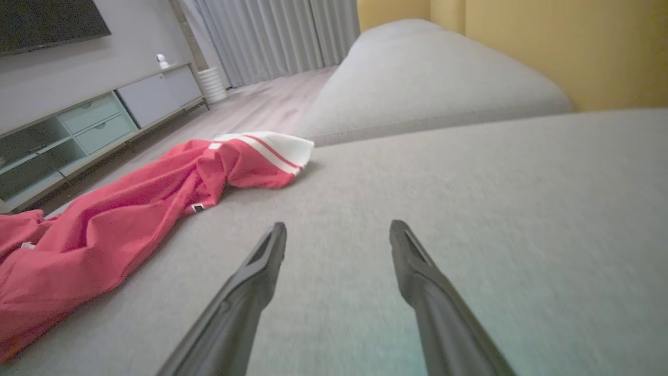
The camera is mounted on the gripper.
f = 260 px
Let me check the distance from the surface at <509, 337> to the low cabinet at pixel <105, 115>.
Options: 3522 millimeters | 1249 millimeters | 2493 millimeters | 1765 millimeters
2493 millimeters
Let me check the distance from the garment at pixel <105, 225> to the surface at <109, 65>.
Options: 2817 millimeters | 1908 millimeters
2817 millimeters
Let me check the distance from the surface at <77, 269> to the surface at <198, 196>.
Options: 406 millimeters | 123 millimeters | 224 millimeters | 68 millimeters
123 millimeters
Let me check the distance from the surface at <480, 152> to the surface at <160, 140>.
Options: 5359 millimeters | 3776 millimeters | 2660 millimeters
2660 millimeters
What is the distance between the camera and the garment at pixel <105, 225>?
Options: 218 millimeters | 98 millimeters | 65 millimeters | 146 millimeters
218 millimeters
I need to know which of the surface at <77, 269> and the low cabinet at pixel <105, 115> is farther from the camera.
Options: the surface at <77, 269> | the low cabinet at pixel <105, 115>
the low cabinet at pixel <105, 115>
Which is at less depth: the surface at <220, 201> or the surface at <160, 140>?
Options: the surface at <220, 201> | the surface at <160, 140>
the surface at <220, 201>
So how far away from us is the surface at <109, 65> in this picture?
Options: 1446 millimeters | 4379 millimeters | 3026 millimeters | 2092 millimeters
2092 millimeters
